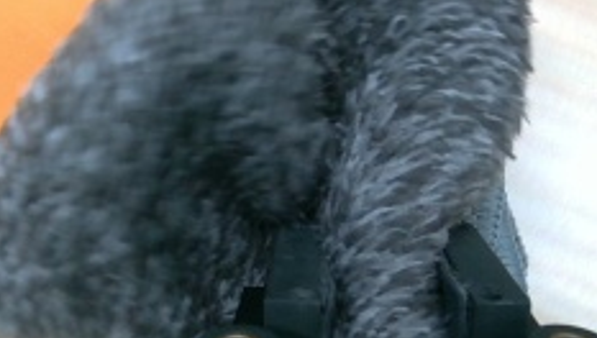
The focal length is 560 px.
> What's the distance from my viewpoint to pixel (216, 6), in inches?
Around 3.7in.
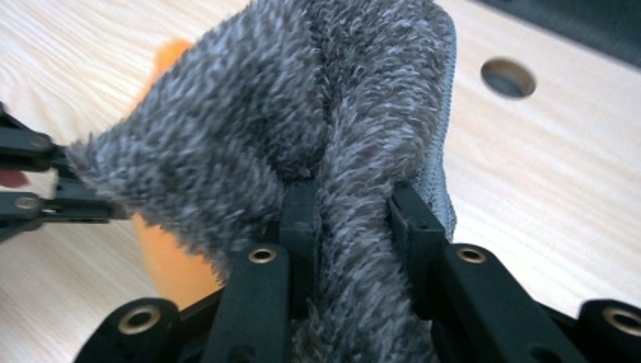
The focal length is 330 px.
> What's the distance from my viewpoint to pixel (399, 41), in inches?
Around 4.1in.
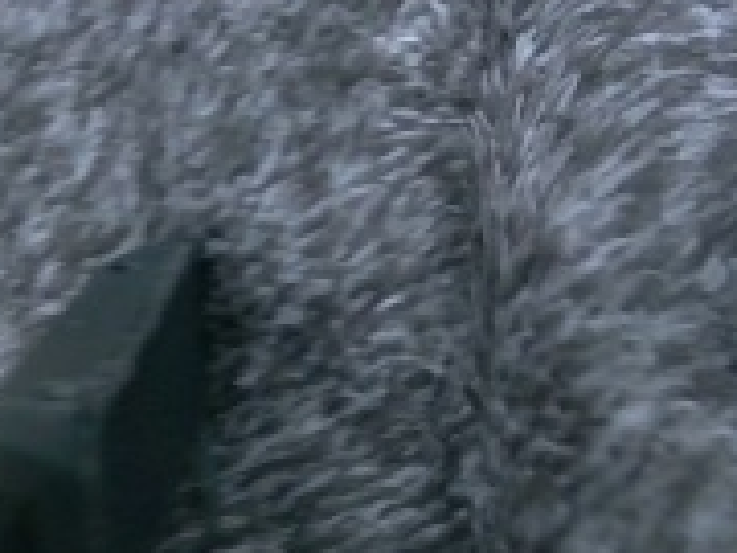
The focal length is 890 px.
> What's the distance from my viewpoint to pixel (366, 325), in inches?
Around 3.6in.
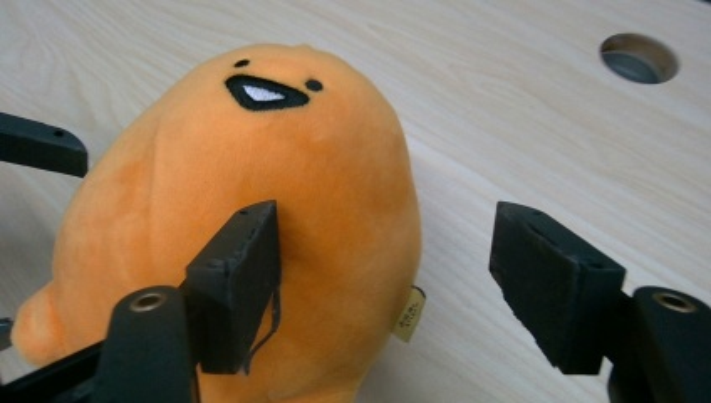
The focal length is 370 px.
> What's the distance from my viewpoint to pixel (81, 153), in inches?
Around 6.0in.
